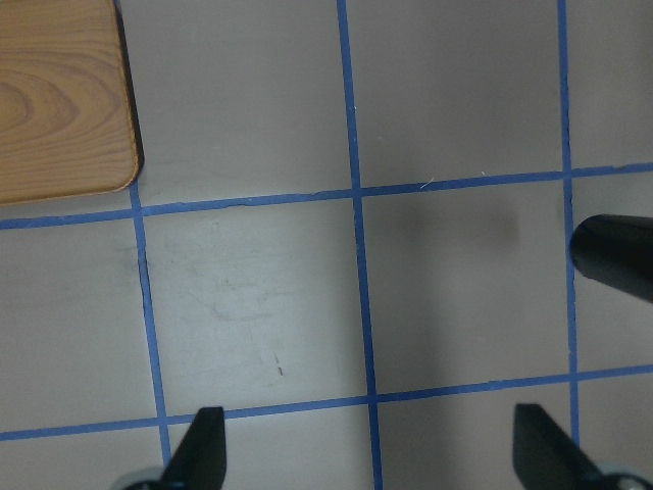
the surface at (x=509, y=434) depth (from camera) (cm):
56
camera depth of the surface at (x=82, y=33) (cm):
49
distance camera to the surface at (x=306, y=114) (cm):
51
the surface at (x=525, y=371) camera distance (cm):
55
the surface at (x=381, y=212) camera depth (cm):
53
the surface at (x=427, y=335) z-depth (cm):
54
